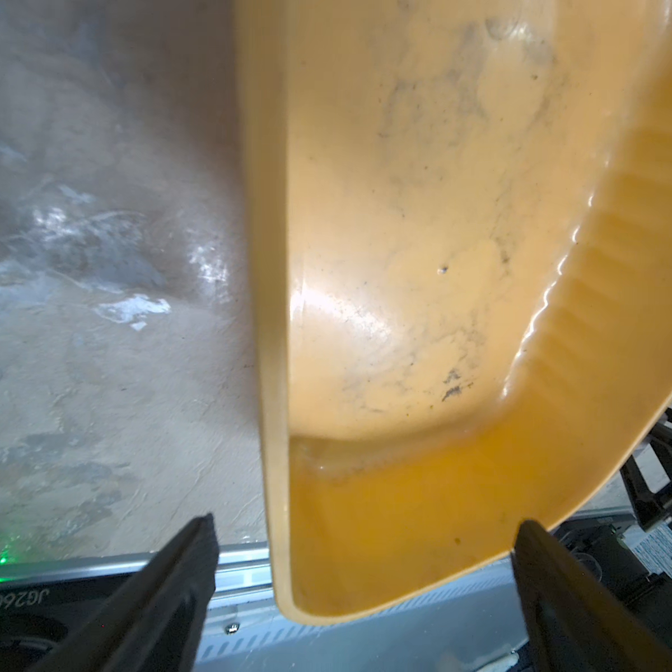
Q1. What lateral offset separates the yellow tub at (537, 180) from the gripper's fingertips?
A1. 2.5 inches to the right or so.

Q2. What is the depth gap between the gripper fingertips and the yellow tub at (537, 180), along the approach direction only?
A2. About 3.6 inches, forward only.

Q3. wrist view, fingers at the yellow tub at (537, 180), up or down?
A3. Up, toward the yellow tub at (537, 180).

